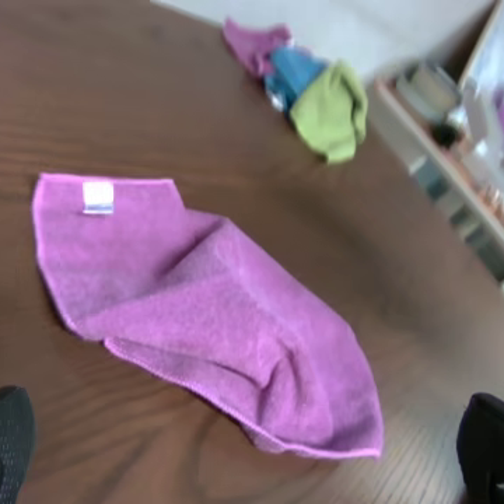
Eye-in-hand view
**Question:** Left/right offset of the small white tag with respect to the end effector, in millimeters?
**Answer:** 107 mm left

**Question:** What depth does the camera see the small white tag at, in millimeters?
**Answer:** 335 mm

